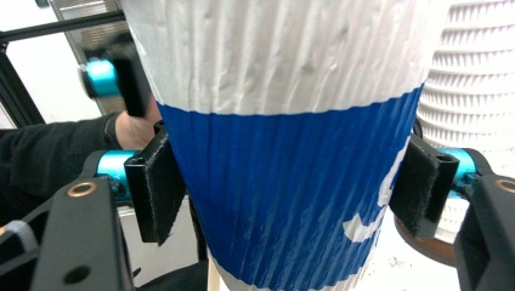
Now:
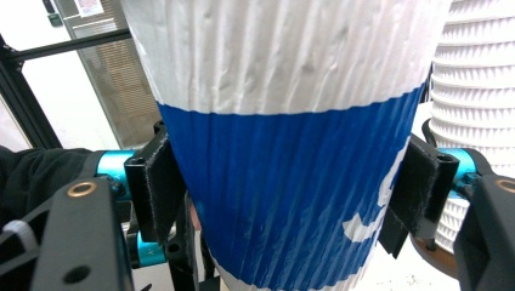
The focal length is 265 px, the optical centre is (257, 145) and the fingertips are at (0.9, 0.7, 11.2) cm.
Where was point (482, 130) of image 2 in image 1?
[469, 116]
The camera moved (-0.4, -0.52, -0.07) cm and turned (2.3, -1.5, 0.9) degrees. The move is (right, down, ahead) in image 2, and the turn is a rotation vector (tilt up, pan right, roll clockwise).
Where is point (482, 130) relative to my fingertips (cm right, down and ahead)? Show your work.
Match in image 1: (469, 116)
Lens distortion: small
Corrected for the turn = (469, 116) rotated by (-2.3, 1.5, -0.9) degrees = (479, 123)
Shift in y = 123 − 130 = -7 px, too small to triangulate
Depth ≈ 19.2 cm
Right of the camera ≈ 16.5 cm
Down from the camera ≈ -1.1 cm
From the fingertips = (right, down, depth) − fingertips = (16.5, -1.1, 19.2) − (0.9, 0.7, 11.2) = (15.6, -1.8, 8.0) cm
Is that point where the fingertips would close? no
